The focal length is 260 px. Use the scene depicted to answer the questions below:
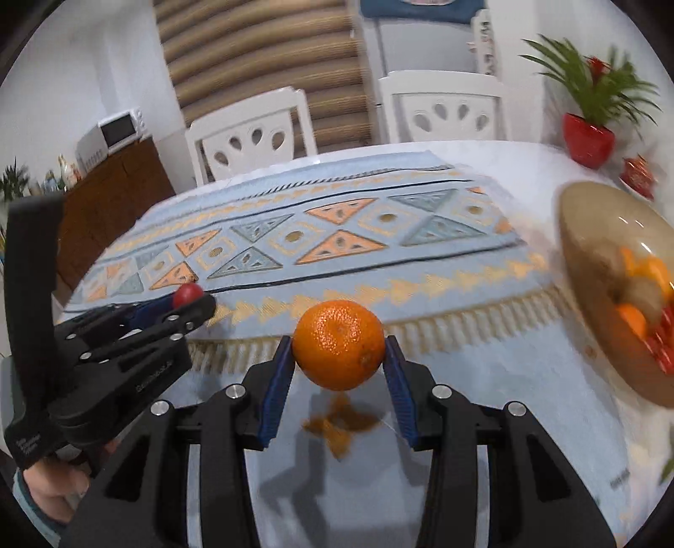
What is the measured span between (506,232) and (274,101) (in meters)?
0.63

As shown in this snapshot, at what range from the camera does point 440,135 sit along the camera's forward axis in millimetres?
549

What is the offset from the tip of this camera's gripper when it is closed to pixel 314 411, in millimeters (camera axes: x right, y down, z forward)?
(-15, 44, 13)

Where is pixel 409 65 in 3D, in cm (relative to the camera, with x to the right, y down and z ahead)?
(28.8, -85.4, 75.6)

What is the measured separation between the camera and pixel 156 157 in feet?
4.45

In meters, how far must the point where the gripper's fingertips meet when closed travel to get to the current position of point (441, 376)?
0.07

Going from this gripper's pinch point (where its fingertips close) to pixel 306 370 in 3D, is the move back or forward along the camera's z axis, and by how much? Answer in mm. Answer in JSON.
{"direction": "back", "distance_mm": 21}

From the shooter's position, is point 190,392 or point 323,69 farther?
point 323,69

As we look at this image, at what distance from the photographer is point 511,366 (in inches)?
5.18

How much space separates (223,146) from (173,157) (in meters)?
1.43

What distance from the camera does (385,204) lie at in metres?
0.28

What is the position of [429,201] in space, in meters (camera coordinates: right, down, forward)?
(0.104, -0.087, 0.272)

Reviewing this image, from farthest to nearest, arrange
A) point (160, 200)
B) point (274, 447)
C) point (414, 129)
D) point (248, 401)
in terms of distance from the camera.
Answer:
1. point (160, 200)
2. point (414, 129)
3. point (274, 447)
4. point (248, 401)

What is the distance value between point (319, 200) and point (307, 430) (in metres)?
0.26

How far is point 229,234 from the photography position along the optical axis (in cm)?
30.2

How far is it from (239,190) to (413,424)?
18.20 inches

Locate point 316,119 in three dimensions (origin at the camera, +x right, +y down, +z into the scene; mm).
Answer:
(-137, -1043, 1481)

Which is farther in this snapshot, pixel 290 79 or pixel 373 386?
pixel 290 79

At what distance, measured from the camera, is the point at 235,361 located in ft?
0.58

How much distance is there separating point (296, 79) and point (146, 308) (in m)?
1.72

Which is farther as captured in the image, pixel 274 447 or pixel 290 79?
pixel 290 79

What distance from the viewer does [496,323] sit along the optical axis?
6.13 inches

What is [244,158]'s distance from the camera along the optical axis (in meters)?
0.63

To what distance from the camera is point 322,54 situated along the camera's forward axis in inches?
46.09

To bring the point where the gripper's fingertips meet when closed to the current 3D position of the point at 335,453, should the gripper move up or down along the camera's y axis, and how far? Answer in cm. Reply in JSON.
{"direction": "down", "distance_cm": 6.1}

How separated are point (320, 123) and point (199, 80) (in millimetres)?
930

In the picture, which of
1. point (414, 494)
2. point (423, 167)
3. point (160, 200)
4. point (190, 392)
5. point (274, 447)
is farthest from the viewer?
point (160, 200)
